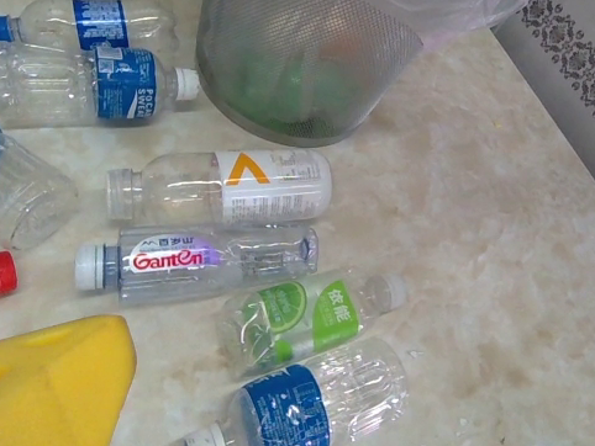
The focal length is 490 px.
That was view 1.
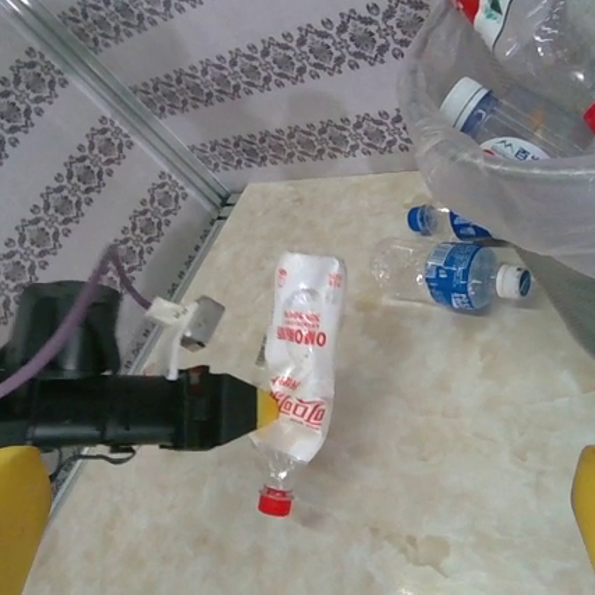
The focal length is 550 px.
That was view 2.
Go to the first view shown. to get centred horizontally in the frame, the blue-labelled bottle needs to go right.
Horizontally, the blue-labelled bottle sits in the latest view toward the right.
